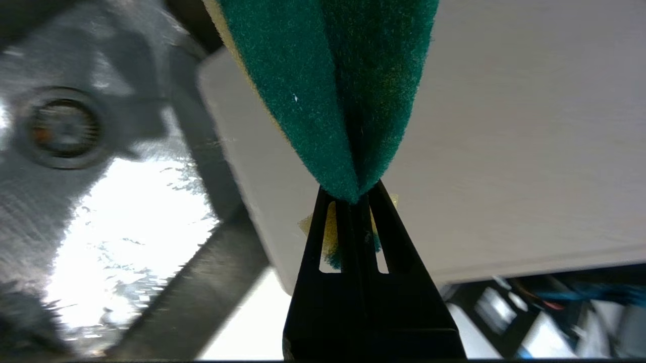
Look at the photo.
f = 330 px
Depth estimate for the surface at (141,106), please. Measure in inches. 21.6
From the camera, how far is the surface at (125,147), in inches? 21.2
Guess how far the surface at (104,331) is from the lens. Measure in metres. 0.501
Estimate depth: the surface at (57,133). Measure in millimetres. 491
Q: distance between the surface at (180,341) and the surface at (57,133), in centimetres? 38.0
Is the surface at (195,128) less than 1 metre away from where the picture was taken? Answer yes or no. Yes.
